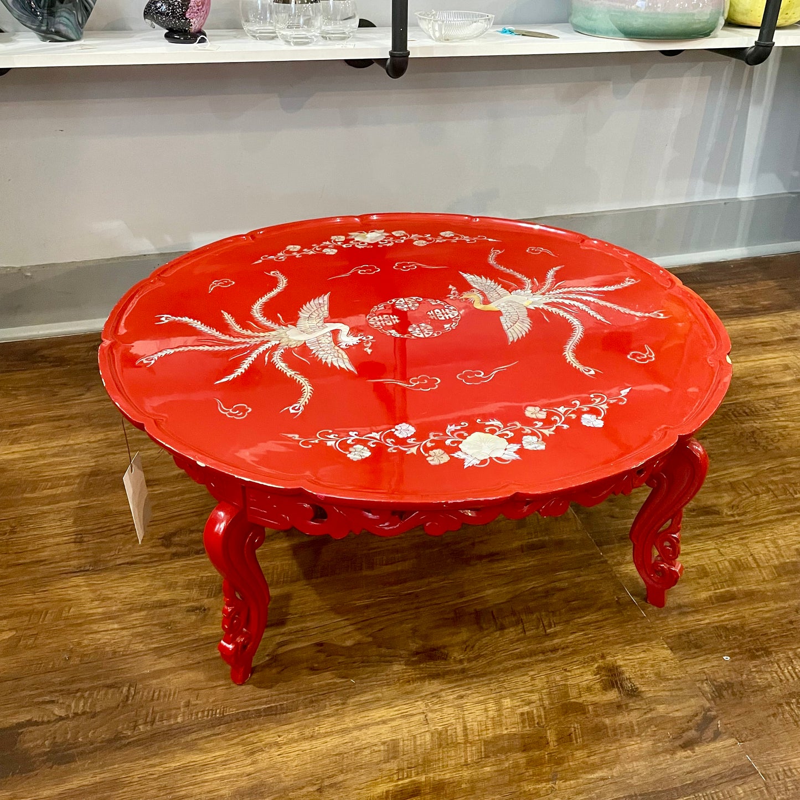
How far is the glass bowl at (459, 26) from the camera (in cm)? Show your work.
Edge pixels: (417, 20), (493, 20)
True span ≈ 17.9 cm
Span in pixels = 493 - 417 = 76 px
Focal length ≈ 770 px
Depth = focal length × true span / span in pixels = 770 × 17.9 / 76 = 181.4 cm
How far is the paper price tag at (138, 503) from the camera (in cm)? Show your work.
Edge pixels: (136, 454), (139, 543)
True span ≈ 13.8 cm
Span in pixels = √((139 - 136)² + (543 - 454)²) = 89 px
Depth = focal length × true span / span in pixels = 770 × 13.8 / 89 = 119.4 cm
